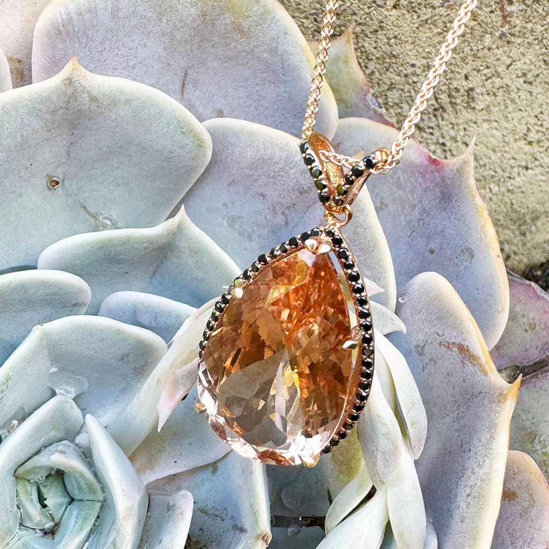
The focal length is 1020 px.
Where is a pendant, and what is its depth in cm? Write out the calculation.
Pixel: (290, 345)
Edges: (260, 460), (328, 145)
Size in pixels = √((328 - 260)² + (460 - 145)²) = 322 px
Actual size ≈ 3.3 cm
Depth = focal length · actual size / size in pixels = 1020 · 3.3 / 322 = 10.5 cm
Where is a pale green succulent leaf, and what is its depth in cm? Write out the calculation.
Pixel: (436, 222)
Edges: (360, 118), (505, 322)
Size in pixels = √((505 - 360)² + (322 - 118)²) = 250 px
Actual size ≈ 2.9 cm
Depth = focal length · actual size / size in pixels = 1020 · 2.9 / 250 = 11.8 cm
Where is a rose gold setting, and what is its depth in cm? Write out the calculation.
Pixel: (360, 328)
Edges: (307, 231), (312, 465)
Size in pixels = √((312 - 307)² + (465 - 231)²) = 234 px
Actual size ≈ 2.3 cm
Depth = focal length · actual size / size in pixels = 1020 · 2.3 / 234 = 10.0 cm
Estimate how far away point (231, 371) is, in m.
0.11
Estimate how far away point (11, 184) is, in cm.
10.9
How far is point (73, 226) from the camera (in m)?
0.11
